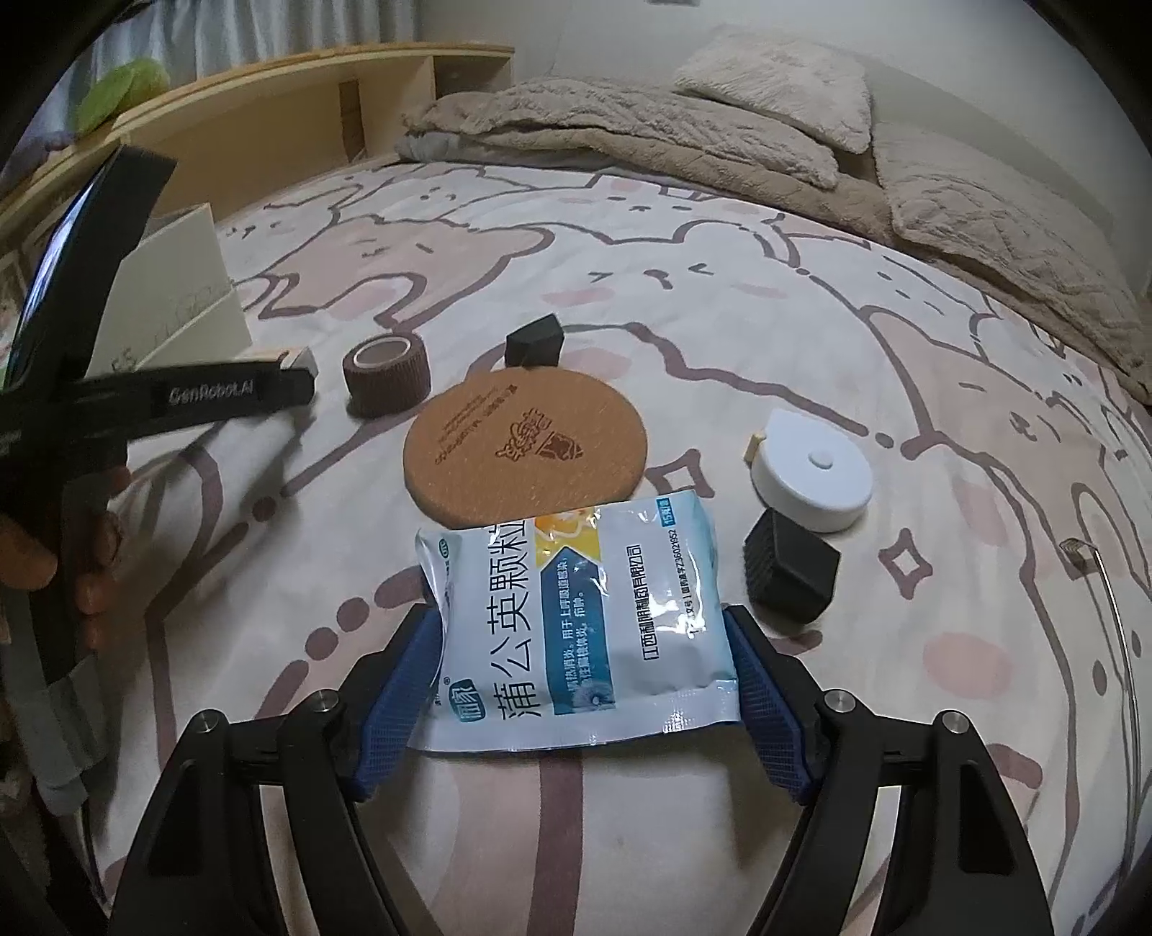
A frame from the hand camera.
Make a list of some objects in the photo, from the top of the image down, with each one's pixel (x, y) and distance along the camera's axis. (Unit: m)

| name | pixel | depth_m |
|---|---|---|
| black cube | [538, 343] | 0.200 |
| brown tape roll | [389, 374] | 0.181 |
| round cork coaster | [497, 446] | 0.167 |
| white round tape measure | [804, 468] | 0.154 |
| black cube | [790, 572] | 0.117 |

